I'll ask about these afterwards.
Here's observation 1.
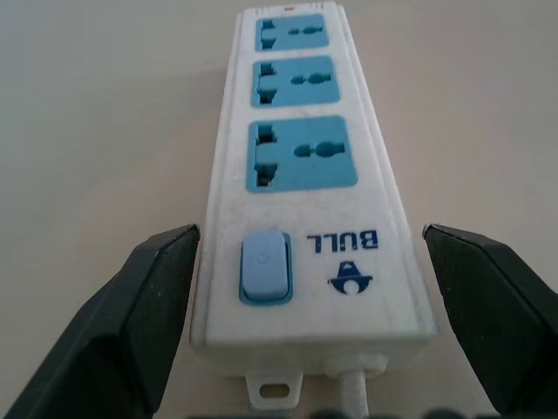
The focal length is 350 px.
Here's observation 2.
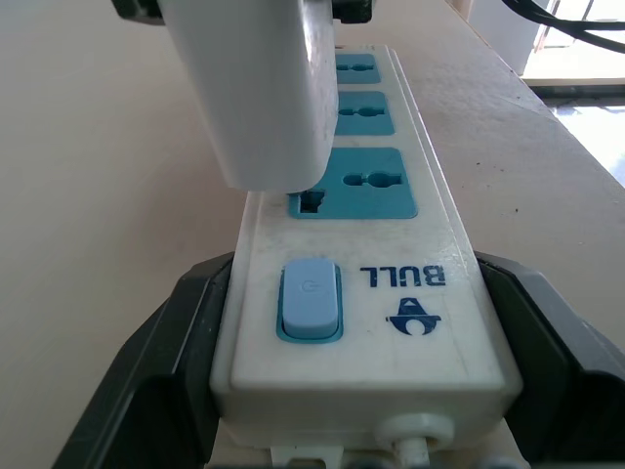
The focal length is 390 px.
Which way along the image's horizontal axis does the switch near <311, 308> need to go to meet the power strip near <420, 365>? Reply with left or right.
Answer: right
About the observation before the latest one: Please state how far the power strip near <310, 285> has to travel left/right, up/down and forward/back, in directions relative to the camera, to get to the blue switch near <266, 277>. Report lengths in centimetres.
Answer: left by 1cm, up by 0cm, back by 0cm
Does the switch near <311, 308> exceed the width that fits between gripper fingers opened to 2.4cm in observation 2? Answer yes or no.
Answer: no
